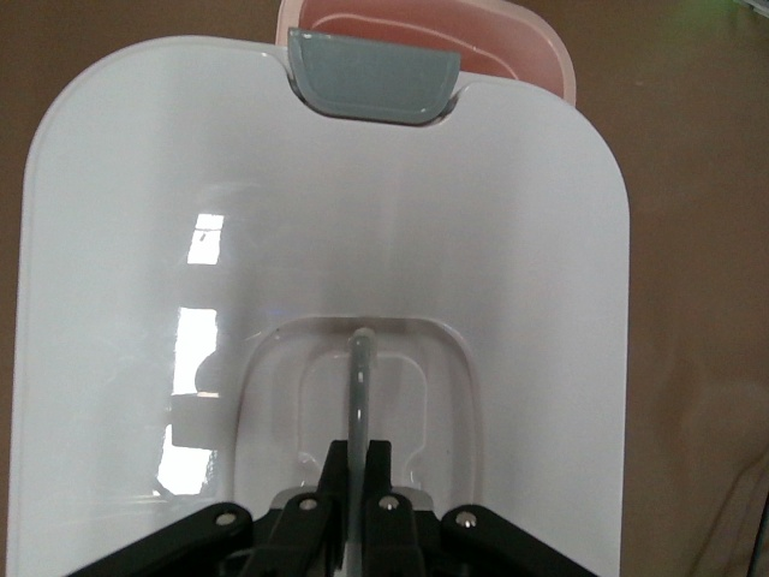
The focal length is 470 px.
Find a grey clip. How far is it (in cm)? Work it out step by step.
Position in the image: (349, 77)
Edge pixels: (292, 69), (451, 93)
Apparent span = sqrt((451 - 292)^2 + (93 - 69)^2) = 161 px
True span ≈ 5.6 cm
Distance = focal length * true span / apparent span = 470 * 5.6 / 161 = 16.3 cm
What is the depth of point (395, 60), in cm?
16.0
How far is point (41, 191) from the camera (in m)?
0.15
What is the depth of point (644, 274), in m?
0.58
